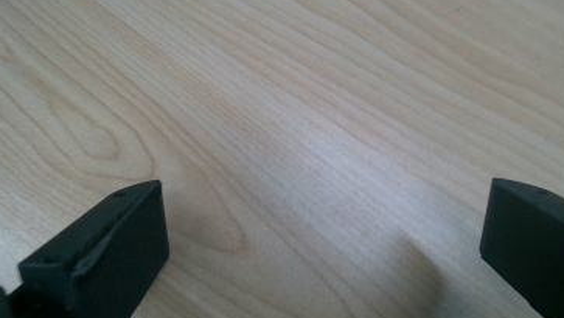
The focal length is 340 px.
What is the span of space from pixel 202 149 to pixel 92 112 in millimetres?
39

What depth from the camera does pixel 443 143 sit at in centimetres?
12.6

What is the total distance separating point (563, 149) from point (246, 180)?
0.128m

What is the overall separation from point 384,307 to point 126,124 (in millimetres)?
100

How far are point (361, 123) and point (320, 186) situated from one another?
3.1 cm

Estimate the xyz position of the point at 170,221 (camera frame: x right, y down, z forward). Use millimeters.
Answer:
(-33, 19, 101)

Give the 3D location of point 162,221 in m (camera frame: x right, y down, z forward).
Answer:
(-0.029, 0.015, 0.081)

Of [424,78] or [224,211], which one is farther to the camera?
[424,78]

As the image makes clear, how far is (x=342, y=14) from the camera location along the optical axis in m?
0.150

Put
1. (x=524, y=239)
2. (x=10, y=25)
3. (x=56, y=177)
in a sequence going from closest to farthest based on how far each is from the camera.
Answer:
(x=524, y=239)
(x=56, y=177)
(x=10, y=25)

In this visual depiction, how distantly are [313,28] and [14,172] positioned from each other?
0.387 ft

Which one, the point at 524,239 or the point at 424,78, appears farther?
the point at 424,78

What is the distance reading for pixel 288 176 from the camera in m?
0.112

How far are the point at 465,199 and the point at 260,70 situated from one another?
0.088 metres

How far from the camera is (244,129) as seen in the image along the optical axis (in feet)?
0.387

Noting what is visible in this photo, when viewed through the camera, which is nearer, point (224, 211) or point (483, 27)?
point (224, 211)

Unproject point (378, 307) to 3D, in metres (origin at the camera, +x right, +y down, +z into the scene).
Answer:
(0.028, 0.044, 0.098)

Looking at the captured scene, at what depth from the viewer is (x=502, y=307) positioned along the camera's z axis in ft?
0.334

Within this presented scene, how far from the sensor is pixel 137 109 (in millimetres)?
117

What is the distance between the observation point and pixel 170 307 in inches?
3.60

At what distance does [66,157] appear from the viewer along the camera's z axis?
10.6 centimetres

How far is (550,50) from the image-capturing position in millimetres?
158

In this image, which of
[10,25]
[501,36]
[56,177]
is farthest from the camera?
[501,36]
